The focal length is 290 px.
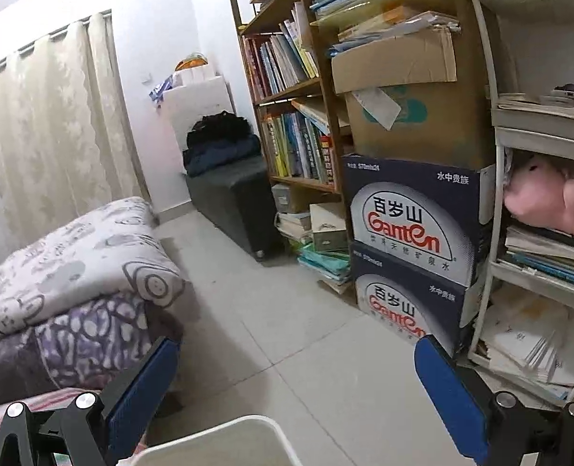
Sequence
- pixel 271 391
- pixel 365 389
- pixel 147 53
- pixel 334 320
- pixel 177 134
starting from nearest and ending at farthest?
pixel 365 389 → pixel 271 391 → pixel 334 320 → pixel 177 134 → pixel 147 53

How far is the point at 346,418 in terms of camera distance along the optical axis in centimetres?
53.5

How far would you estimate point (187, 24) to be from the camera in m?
2.049

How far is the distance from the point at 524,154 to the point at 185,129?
1925 mm

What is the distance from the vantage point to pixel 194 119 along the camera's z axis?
6.106 feet

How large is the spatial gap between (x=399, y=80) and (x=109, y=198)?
2.429 m

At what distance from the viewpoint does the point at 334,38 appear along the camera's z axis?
61.7 centimetres

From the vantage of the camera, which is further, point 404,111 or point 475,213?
point 404,111

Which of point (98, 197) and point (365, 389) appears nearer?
point (365, 389)

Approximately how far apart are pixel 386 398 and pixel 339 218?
0.549 meters

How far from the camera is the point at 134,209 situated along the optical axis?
4.150ft

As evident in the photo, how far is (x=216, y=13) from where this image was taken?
5.526ft

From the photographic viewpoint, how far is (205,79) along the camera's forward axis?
1.874 m

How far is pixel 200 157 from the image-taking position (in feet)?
5.623

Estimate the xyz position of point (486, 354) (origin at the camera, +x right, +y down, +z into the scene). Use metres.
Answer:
(0.452, 0.267, 0.506)

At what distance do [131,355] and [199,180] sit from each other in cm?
135.2

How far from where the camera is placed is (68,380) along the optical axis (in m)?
0.426

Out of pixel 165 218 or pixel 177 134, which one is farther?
pixel 165 218

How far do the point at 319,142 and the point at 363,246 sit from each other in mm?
327

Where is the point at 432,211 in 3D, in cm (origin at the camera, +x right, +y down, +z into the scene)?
(28.0, -4.5, 51.5)

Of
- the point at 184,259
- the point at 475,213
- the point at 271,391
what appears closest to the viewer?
the point at 475,213

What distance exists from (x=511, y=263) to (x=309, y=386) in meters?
0.536

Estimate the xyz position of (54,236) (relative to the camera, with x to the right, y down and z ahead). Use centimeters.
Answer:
(-127.9, -1.8, 123.3)
